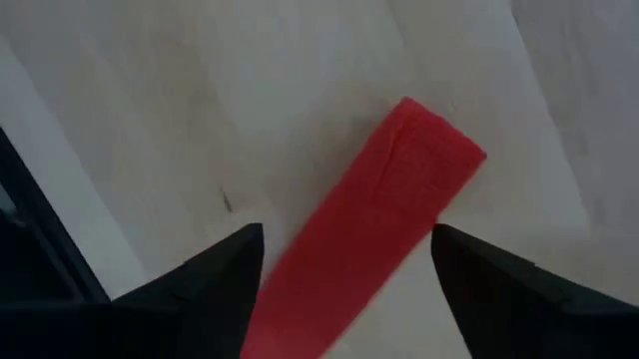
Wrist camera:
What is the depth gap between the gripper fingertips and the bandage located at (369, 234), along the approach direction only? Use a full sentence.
Along the gripper's pointing direction, the bandage located at (369, 234) lies ahead of the fingertips by 0.4 inches.
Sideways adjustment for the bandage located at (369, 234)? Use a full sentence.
Compared with the fingertips, the bandage located at (369, 234) sits off to the side by 0.3 inches to the right.
